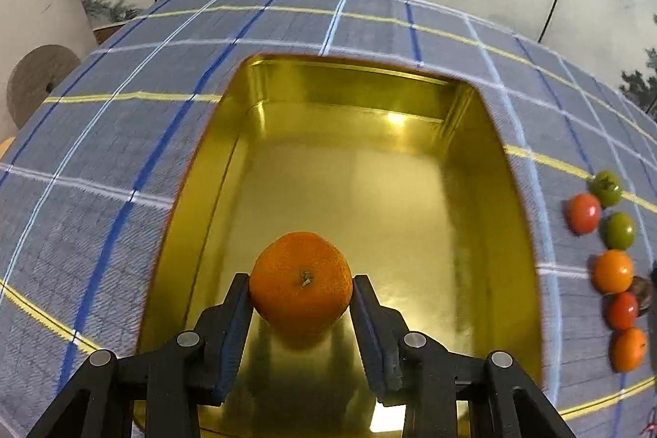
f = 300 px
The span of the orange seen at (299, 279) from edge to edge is 37 millimetres.
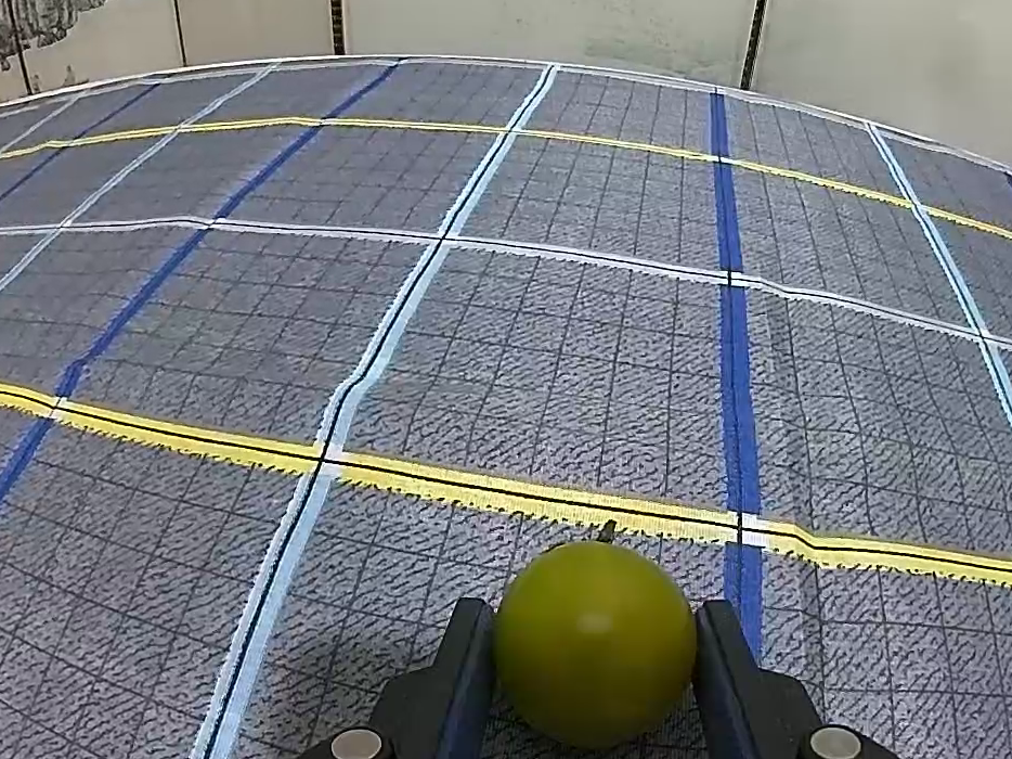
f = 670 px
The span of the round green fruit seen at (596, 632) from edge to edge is 34 millimetres.
